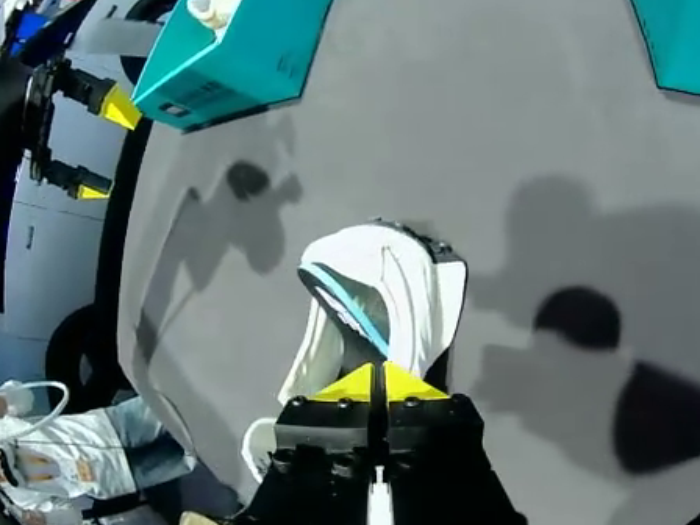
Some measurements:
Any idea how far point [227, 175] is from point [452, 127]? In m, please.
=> ~0.342 meters
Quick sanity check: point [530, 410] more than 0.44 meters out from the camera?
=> no
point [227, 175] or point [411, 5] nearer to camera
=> point [411, 5]
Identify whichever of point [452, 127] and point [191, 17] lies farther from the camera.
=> point [191, 17]
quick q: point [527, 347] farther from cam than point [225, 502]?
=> no
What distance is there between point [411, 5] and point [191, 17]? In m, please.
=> ~0.533 meters
